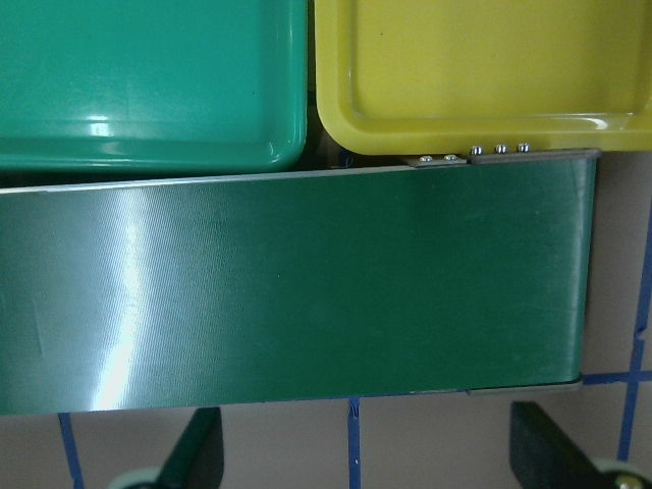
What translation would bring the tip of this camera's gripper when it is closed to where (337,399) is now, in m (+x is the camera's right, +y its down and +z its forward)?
(-0.004, 0.075, 0.243)

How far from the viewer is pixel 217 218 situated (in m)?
0.29

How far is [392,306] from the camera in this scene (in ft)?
1.00

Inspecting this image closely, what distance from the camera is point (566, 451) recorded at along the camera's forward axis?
0.11 meters

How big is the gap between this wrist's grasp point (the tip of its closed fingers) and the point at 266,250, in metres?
0.15

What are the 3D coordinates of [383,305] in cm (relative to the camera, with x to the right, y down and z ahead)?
(3.6, 3.9, 30.5)

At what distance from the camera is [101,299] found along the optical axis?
0.991ft

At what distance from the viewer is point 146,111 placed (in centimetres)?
33.8

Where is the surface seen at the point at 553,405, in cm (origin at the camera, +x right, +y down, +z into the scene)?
(19.5, 14.0, 40.9)

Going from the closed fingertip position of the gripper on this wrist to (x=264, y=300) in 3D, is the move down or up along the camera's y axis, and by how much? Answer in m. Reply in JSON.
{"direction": "up", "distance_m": 0.022}

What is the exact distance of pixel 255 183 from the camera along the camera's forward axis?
283 millimetres

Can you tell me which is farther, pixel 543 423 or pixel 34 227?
pixel 34 227

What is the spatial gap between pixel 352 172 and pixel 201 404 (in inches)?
7.32

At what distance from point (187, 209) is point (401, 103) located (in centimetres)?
16.8

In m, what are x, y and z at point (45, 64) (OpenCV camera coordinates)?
(-0.197, -0.126, 0.329)

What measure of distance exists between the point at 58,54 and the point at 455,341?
33.5cm

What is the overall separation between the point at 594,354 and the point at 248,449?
307mm

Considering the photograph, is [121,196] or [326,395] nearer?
[121,196]

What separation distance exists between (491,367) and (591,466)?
21.2 cm

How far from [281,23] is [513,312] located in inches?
9.62

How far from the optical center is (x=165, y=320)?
30.6 cm

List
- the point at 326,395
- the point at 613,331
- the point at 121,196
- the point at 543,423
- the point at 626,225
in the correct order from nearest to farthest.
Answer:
the point at 543,423 < the point at 121,196 < the point at 326,395 < the point at 626,225 < the point at 613,331

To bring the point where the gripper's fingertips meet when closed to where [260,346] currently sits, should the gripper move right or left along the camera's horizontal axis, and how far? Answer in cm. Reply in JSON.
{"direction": "left", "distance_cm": 5.6}

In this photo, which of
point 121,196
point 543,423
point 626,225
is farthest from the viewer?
point 626,225

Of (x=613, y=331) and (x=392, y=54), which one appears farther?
(x=613, y=331)

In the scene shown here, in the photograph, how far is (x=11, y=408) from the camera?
1.057 feet

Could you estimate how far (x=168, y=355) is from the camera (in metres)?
0.31
